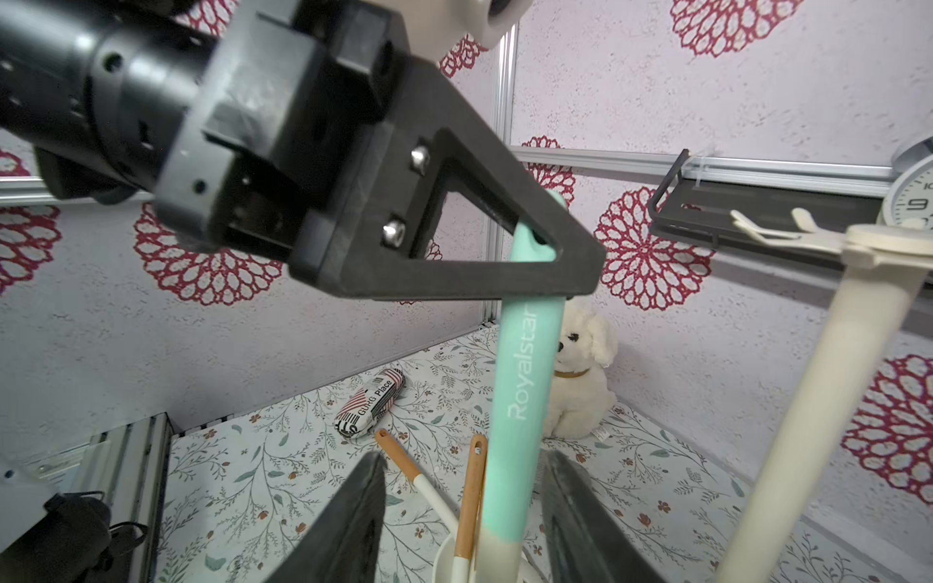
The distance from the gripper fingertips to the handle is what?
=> Roughly 2.9 cm.
